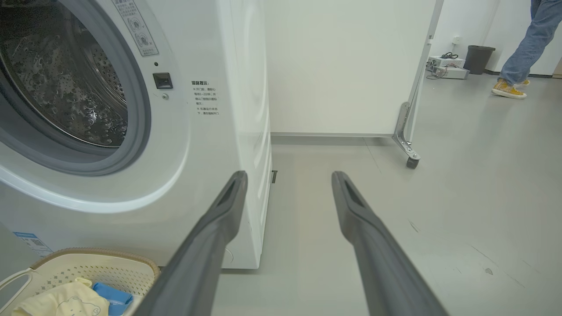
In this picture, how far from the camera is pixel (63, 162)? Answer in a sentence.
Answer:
I'd say 38.2 centimeters.
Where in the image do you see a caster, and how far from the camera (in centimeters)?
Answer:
(411, 160), 92.1 centimeters
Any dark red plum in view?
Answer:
No.
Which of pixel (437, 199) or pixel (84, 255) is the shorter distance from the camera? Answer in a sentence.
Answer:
Pixel (84, 255) is closer to the camera.
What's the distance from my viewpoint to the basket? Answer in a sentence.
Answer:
The depth is 46.6 centimeters.
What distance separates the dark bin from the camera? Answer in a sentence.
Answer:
It's about 239.1 centimeters away.
